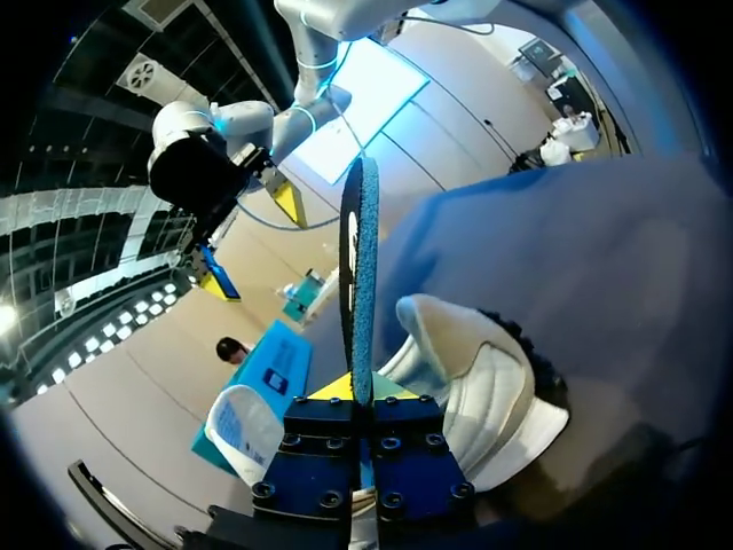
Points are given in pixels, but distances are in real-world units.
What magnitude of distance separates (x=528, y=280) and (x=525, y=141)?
2.53 meters

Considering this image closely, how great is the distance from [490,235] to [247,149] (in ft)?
1.10

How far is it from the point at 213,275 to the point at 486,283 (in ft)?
0.95

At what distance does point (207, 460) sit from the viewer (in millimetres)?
370

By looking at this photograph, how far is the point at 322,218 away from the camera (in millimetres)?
2155

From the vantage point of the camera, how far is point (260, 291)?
2.50 metres

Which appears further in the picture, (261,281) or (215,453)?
(261,281)

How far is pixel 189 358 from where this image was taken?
1.78 metres

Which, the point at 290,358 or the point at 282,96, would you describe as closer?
the point at 290,358

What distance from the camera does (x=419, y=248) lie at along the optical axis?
55.4 centimetres

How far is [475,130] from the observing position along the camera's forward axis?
177.9cm

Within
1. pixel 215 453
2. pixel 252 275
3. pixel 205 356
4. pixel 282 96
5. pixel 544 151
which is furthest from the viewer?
pixel 282 96

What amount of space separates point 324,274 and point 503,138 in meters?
2.26

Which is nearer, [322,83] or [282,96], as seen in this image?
[322,83]

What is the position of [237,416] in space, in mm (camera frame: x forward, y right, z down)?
(109, -72, 78)

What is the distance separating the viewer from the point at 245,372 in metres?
0.40

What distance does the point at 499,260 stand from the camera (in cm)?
26.8

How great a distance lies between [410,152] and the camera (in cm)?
189.6

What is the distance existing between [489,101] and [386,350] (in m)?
2.54

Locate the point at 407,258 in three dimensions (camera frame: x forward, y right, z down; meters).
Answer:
(0.575, 0.103, -0.054)

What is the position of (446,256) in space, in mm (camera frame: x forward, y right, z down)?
(406, 143, -43)

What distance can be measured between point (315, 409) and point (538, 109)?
303.6 cm

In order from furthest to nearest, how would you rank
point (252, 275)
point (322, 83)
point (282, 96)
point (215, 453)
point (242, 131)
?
point (282, 96) → point (252, 275) → point (322, 83) → point (215, 453) → point (242, 131)
